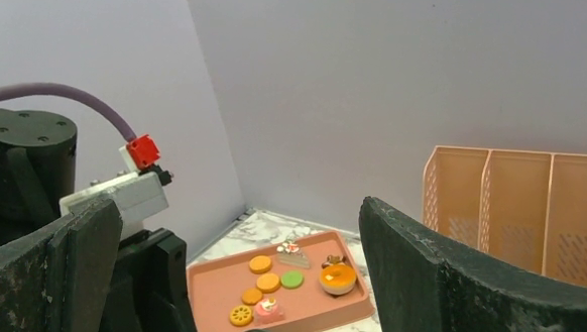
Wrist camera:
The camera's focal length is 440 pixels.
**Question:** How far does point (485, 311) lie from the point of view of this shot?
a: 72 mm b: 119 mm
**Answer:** a

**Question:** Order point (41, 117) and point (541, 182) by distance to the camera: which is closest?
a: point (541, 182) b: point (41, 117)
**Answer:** b

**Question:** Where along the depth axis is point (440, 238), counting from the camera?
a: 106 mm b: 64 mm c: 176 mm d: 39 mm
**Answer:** a

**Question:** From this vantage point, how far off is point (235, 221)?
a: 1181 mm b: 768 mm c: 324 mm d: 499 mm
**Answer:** a

